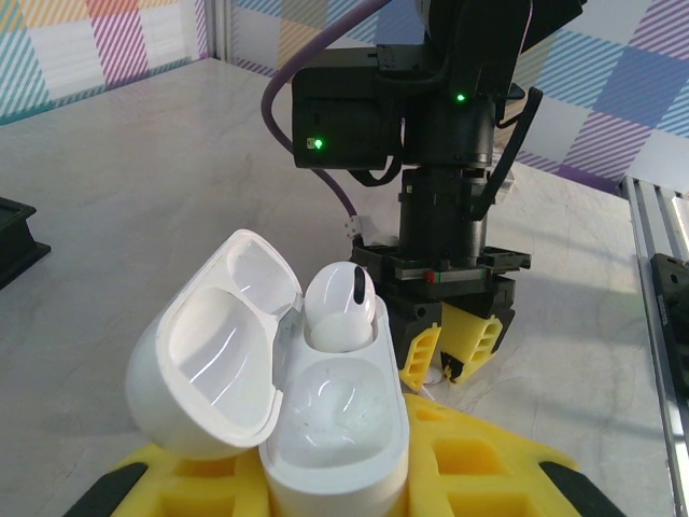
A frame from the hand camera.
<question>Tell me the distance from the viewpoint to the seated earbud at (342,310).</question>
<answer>8.0 cm.</answer>
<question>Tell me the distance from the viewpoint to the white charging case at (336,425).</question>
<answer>6.1 cm.</answer>
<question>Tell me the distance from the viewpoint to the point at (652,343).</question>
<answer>37.8 cm.</answer>
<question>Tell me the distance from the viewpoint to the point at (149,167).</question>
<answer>45.9 cm.</answer>
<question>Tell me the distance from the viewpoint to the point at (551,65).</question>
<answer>60.3 cm.</answer>
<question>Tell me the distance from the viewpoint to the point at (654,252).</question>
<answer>48.9 cm.</answer>
